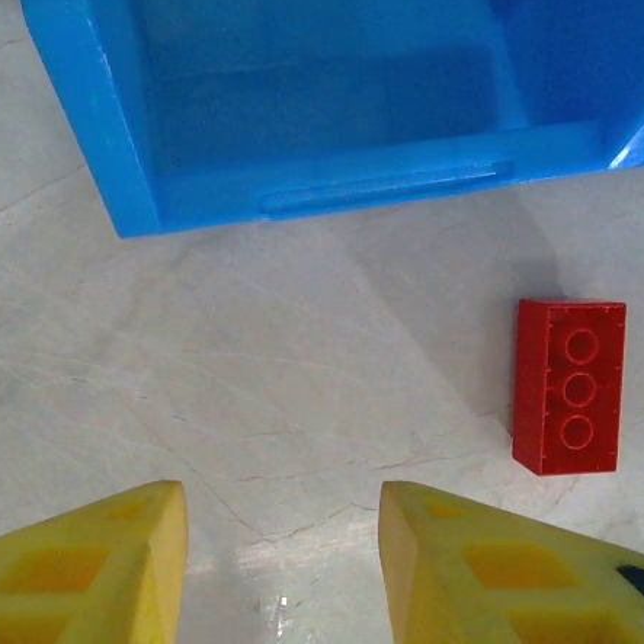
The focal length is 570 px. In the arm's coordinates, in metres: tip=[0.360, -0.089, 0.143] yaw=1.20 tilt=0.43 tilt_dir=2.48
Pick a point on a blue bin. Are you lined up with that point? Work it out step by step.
Blue bin: at (239, 83)
Going straight down, the gripper lands at: (238, 378)
Error right in the image ~ 0.001 m
Error up in the image ~ 0.108 m
Image right, in the arm's axes = (cos(yaw), sin(yaw)) = (cos(1.20), sin(1.20)) = (0.362, 0.932)
Image up, in the arm's axes = (-sin(yaw), cos(yaw)) = (-0.932, 0.362)
Move = error right * image right + error up * image up = 0.001 * (0.362, 0.932) + 0.108 * (-0.932, 0.362) = (-0.100, 0.040) m
New position = tip + move = (0.360, -0.089) + (-0.100, 0.040) = (0.260, -0.049) m
Length of the move = sqrt((-0.100)**2 + 0.040**2) = 0.108 m
Lined up (within 0.02 m)? 0.108 >= 0.02, so no
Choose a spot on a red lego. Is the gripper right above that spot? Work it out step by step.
Red lego: at (569, 342)
Going straight down, the gripper lands at: (238, 378)
Error right in the image ~ 0.119 m
Error up in the image ~ 0.013 m
Image right, in the arm's axes = (cos(yaw), sin(yaw)) = (cos(1.20), sin(1.20)) = (0.362, 0.932)
Image up, in the arm's axes = (-sin(yaw), cos(yaw)) = (-0.932, 0.362)
Move = error right * image right + error up * image up = 0.119 * (0.362, 0.932) + 0.013 * (-0.932, 0.362) = (0.031, 0.116) m
New position = tip + move = (0.360, -0.089) + (0.031, 0.116) = (0.391, 0.027) m
Length of the move = sqrt(0.031**2 + 0.116**2) = 0.120 m
Lined up (within 0.02 m)? 0.120 >= 0.02, so no
